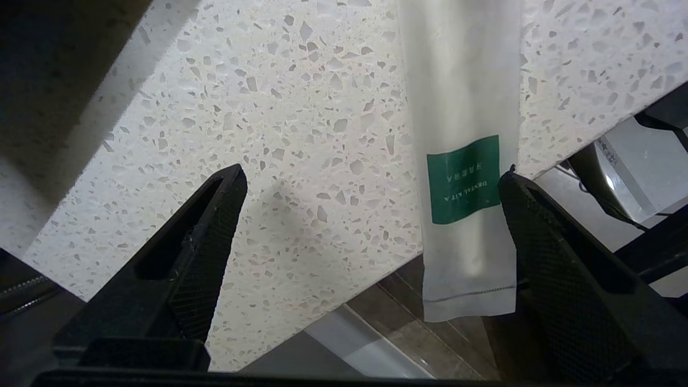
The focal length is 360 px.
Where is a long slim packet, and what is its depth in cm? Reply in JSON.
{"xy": [465, 161], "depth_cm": 12.2}
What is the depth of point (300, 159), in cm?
13.9
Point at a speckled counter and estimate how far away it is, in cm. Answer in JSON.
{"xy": [268, 108], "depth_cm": 13.1}
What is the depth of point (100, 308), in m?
0.075
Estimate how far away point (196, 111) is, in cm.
13.4
